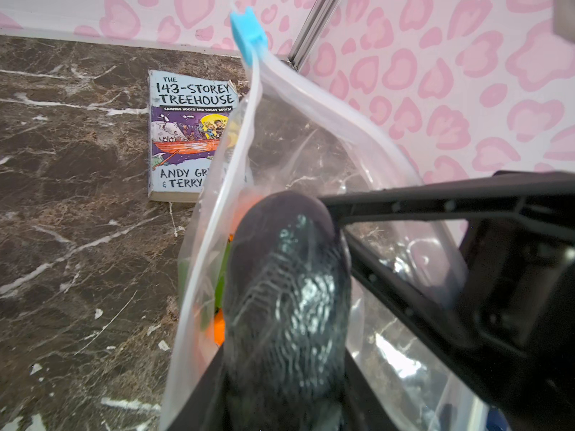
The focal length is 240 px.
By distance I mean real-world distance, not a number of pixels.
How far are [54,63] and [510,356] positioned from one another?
0.491 m

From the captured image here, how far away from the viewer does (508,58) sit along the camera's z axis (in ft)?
1.315

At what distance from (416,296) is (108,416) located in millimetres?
270

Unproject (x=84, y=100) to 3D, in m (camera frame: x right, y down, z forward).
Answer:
(-0.264, -0.141, 0.306)

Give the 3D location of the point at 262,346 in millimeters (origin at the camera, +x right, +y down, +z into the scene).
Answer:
(-6, 31, 62)

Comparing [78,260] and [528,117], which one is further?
[528,117]

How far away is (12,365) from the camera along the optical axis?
0.189 m

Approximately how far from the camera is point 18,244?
0.720 feet

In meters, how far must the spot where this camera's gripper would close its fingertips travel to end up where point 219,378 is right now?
0.034

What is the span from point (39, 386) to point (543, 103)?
702 millimetres

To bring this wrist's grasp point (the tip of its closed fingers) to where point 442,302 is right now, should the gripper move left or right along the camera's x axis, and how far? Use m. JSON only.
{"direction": "right", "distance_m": 0.060}

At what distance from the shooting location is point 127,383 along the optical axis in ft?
0.721

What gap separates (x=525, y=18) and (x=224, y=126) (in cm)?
48.4

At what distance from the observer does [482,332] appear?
7.4 centimetres

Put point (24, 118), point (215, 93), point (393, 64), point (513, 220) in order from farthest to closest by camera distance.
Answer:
point (393, 64)
point (215, 93)
point (24, 118)
point (513, 220)

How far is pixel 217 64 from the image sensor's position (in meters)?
0.463

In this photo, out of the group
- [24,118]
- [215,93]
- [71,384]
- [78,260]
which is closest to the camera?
[71,384]

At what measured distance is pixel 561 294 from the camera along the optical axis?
63mm

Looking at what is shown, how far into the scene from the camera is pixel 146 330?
0.243m

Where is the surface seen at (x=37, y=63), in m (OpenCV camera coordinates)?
(-0.316, -0.179, 0.294)

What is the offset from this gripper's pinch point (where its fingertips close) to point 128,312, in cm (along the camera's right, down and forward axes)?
(-15.8, 4.1, 14.7)

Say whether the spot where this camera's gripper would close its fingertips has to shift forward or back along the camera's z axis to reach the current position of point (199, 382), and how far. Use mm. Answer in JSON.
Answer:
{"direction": "back", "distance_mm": 30}

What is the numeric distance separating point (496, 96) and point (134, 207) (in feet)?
1.931

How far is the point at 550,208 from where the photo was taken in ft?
0.215

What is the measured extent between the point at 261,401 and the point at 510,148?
0.563 metres

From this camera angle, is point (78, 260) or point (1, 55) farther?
point (1, 55)

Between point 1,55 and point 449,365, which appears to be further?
point 1,55
